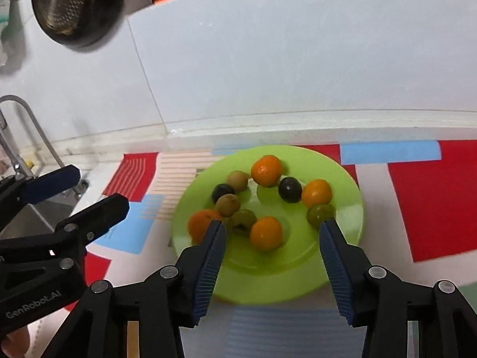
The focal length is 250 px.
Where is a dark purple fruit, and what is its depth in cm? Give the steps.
Location: (289, 190)
Edge pixels: (290, 177), (290, 202)
Size in pixels = 202 - 177 = 25 px
Actual size ≈ 3.0 cm
Depth = focal length * actual size / size in pixels = 250 * 3.0 / 25 = 30.0 cm
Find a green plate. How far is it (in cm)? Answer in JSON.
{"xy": [252, 276], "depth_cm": 21.6}
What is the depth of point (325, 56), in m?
0.278
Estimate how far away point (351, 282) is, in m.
0.074
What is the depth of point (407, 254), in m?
0.214
